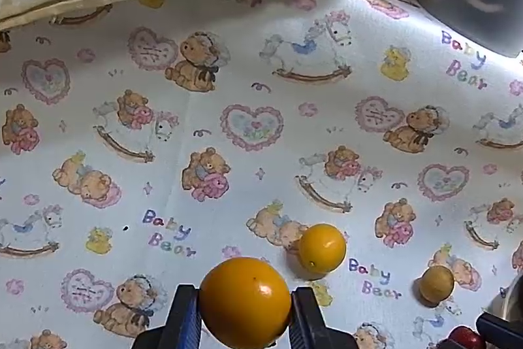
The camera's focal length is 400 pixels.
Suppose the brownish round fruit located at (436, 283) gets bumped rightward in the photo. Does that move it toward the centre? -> no
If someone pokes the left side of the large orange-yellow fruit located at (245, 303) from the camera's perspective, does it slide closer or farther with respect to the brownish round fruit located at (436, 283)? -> closer
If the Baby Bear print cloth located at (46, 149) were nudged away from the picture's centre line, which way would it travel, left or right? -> left
